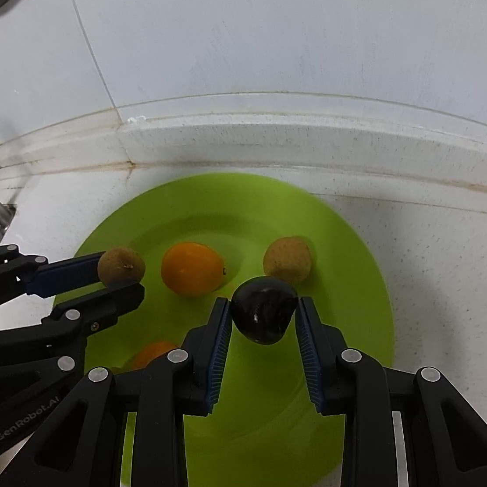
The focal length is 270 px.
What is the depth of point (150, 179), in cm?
23.4
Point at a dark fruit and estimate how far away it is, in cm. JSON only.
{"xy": [264, 310], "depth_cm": 10.5}
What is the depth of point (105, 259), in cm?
13.4
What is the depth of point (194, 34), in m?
0.15
